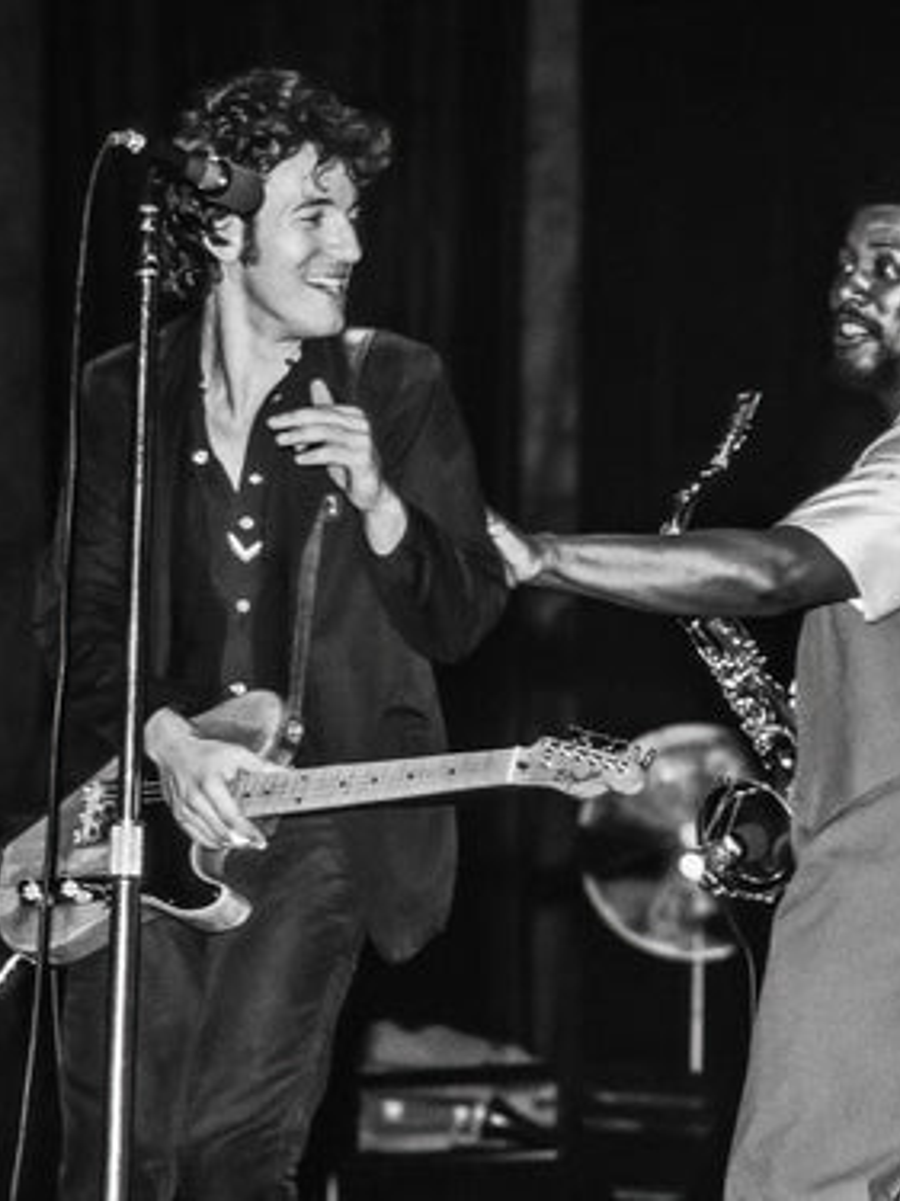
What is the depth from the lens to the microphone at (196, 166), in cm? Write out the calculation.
Edges: (108, 139), (262, 200)
Physical size across the line of sight ≈ 23.7 cm
Size in the image = √((262 - 108)² + (200 - 139)²) = 166 px
Focal length ≈ 2790 px
Depth = focal length × physical size / size in the image = 2790 × 23.7 / 166 = 398.3 cm
